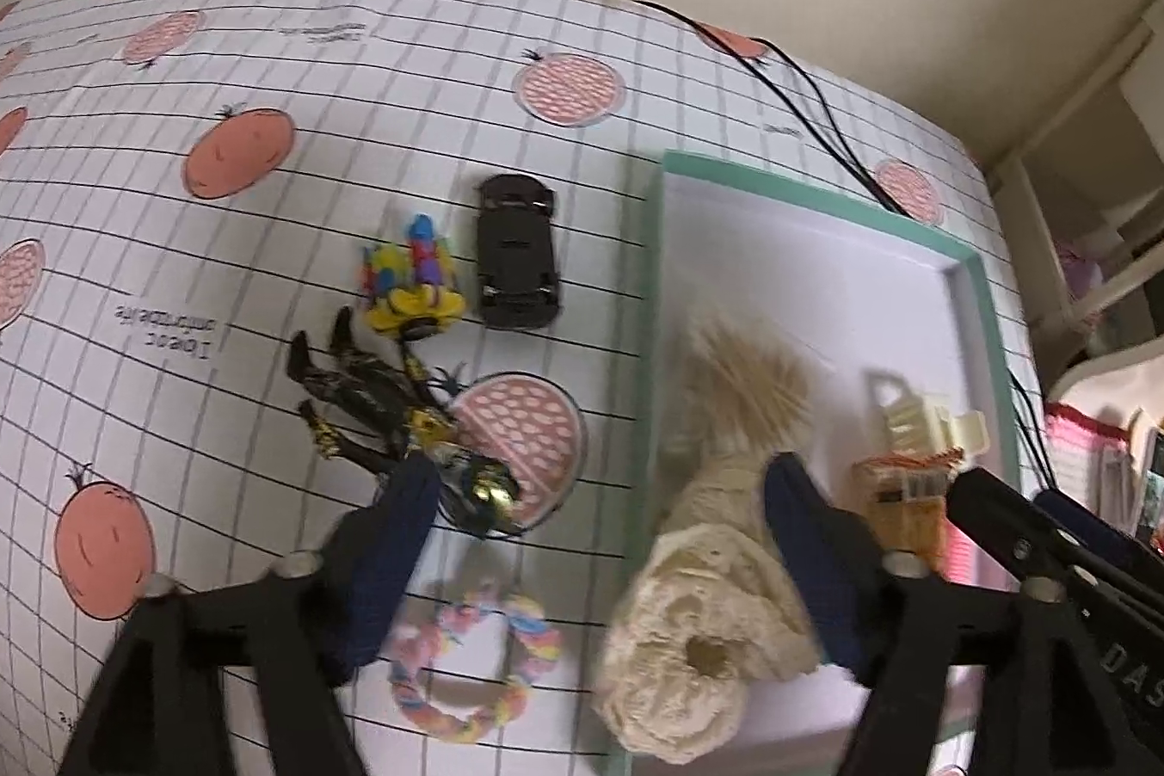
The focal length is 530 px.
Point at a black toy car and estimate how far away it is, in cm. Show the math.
Location: (515, 256)
Edges: (476, 253), (554, 249)
Span in the image = √((554 − 476)² + (253 − 249)²) = 78 px
True span ≈ 3.2 cm
Depth = focal length × true span ÷ span in the image = 530 × 3.2 ÷ 78 = 21.7 cm
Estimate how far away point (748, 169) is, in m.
0.26
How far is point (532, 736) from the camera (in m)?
0.16
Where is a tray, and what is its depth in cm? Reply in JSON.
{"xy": [883, 295], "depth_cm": 27.9}
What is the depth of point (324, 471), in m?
0.18
